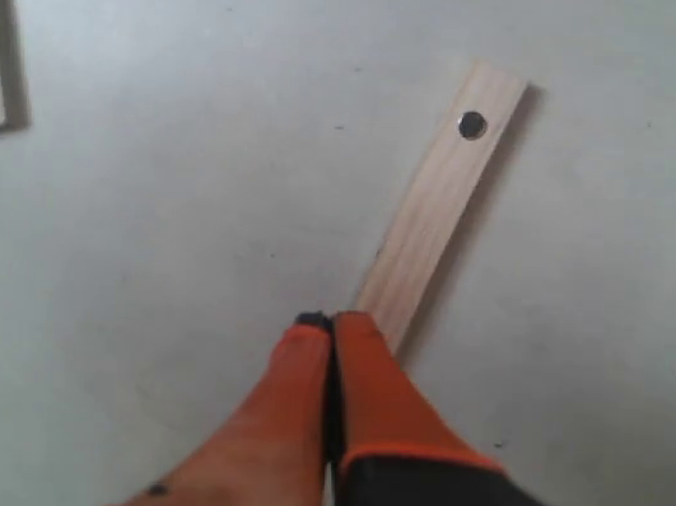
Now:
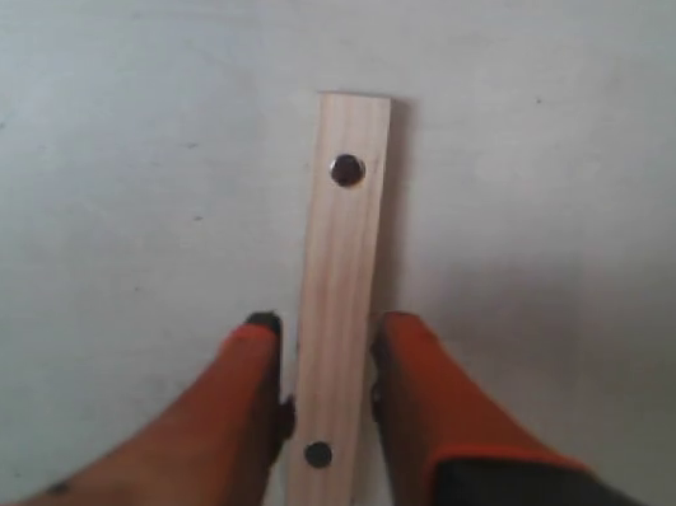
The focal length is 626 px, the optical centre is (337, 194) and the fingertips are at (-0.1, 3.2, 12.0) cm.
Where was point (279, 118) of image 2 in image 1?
[432, 70]
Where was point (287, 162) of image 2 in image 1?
[426, 106]
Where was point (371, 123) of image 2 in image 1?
[505, 94]
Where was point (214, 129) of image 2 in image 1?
[379, 62]
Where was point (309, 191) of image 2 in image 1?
[435, 134]
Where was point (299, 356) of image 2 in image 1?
[377, 261]
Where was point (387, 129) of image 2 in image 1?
[516, 104]
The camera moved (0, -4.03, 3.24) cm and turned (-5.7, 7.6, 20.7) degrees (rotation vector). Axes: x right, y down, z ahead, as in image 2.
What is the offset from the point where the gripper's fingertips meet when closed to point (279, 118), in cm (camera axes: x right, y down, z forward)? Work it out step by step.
In image 1: (432, 70)
Lens distortion: small
Corrected for the turn = (432, 70) rotated by (5.7, -7.6, -20.7) degrees = (289, -5)
Disparity in y = -5 - 118 = -123 px
Pixels from centre = -5 - 194 = -199 px
Depth = (focal length * move down - pixels from centre * move ahead) / disparity = (626 * (-4.03) - (-199) * 3.24) / (-123) = (-2522.78 - (-644.76)) / (-123) = -1878.02 / (-123) = 15.3 cm
Right of the camera = (x - centre x) * depth / focal length = (279 - 337) * 15.3 / 626 = -1.4 cm
Down from the camera = (y - centre y) * depth / focal length = (118 - 194) * 15.3 / 626 = -1.9 cm
From the fingertips = (right, down, depth) - fingertips = (-1.4, -1.9, 15.3) - (-0.1, 3.2, 12.0) = (-1.3, -5.1, 3.3) cm
Between the fingers? no
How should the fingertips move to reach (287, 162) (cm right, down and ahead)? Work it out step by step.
In image 1: (426, 106)
Lens distortion: small
Corrected for the turn = (426, 106) rotated by (5.7, -7.6, -20.7) degrees = (297, 32)
Disparity in y = 32 - 162 = -130 px
Pixels from centre = 32 - 194 = -162 px
Depth = (focal length * move down - pixels from centre * move ahead) / disparity = (626 * (-4.03) - (-162) * 3.24) / (-130) = (-2522.78 - (-524.88)) / (-130) = -1997.9 / (-130) = 15.4 cm
Right of the camera = (x - centre x) * depth / focal length = (287 - 337) * 15.4 / 626 = -1.2 cm
Down from the camera = (y - centre y) * depth / focal length = (162 - 194) * 15.4 / 626 = -0.8 cm
From the fingertips = (right, down, depth) - fingertips = (-1.2, -0.8, 15.4) - (-0.1, 3.2, 12.0) = (-1.1, -4.0, 3.4) cm
Between the fingers? no
